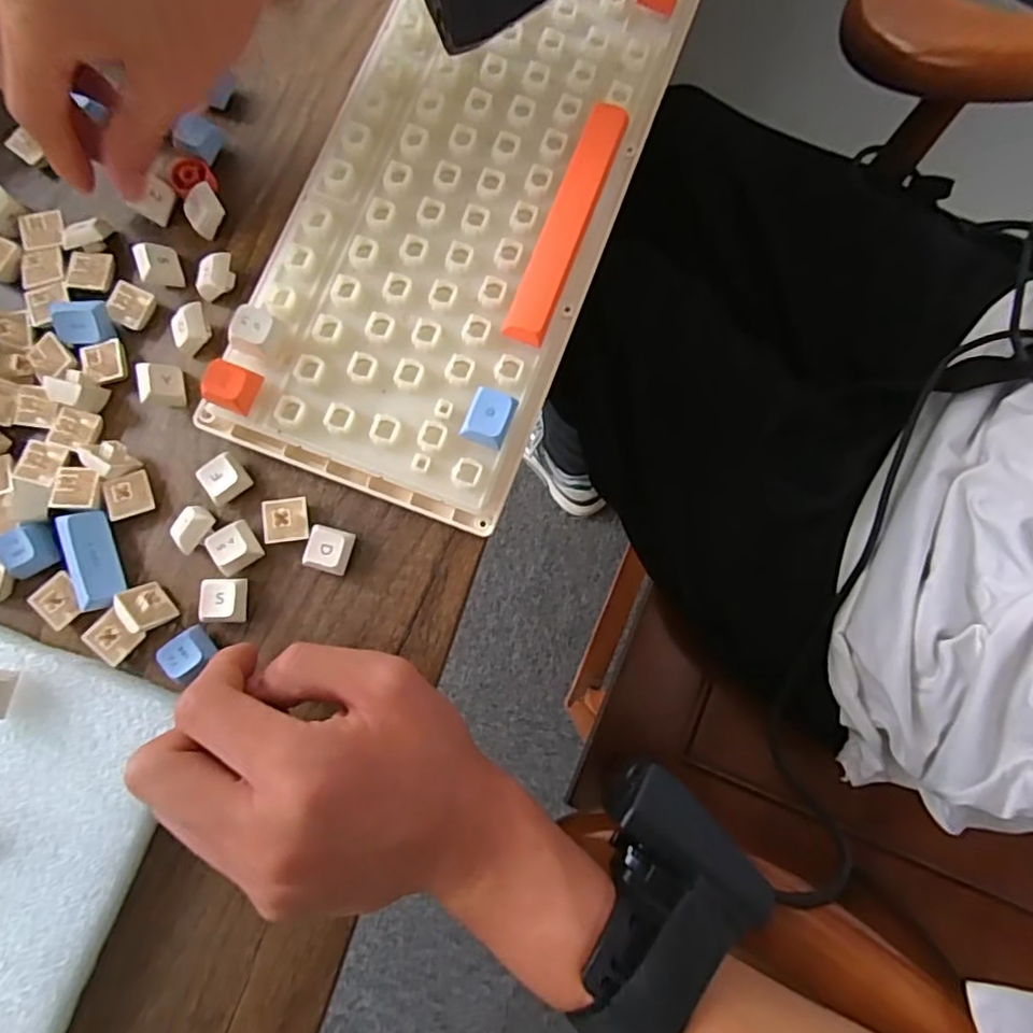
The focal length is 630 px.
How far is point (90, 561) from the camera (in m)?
0.26
